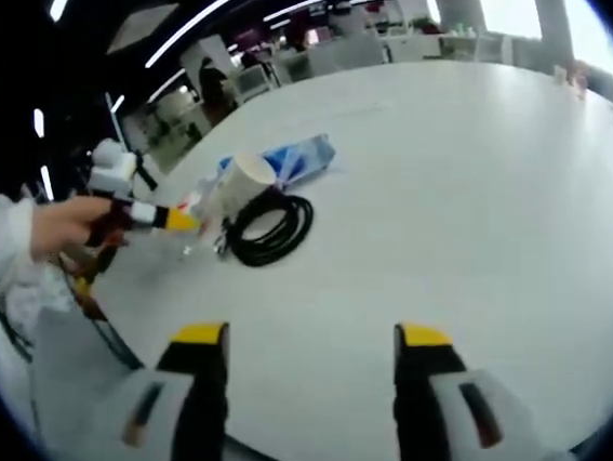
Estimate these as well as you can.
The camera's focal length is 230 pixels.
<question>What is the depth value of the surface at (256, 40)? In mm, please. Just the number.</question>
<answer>2459</answer>
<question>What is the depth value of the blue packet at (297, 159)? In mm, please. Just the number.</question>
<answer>355</answer>
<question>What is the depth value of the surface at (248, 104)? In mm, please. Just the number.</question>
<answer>992</answer>
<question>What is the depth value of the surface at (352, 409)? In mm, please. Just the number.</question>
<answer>124</answer>
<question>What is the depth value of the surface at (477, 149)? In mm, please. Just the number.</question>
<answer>244</answer>
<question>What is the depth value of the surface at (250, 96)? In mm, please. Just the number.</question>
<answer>2541</answer>
